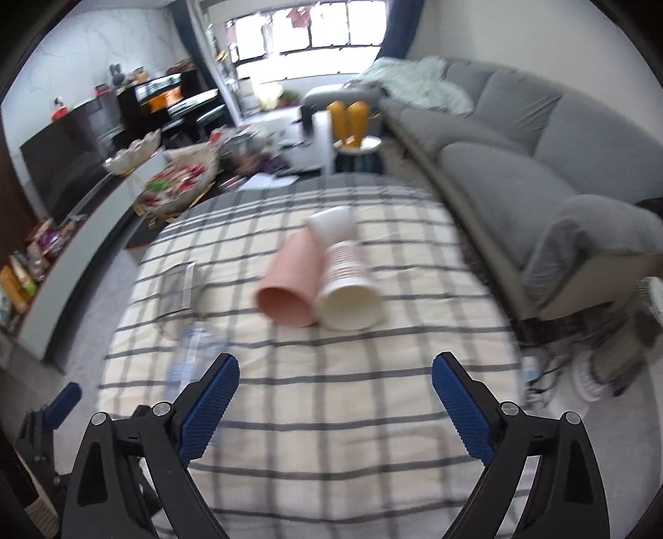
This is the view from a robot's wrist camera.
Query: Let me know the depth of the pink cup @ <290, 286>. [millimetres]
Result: 251 mm
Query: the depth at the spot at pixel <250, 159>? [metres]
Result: 0.755 m
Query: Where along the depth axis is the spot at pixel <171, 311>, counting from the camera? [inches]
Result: 10.1 in
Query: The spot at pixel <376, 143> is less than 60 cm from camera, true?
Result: no
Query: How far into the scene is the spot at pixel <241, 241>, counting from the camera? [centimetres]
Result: 41.3 cm
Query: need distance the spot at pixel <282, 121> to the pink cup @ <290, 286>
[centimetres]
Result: 147.8 cm
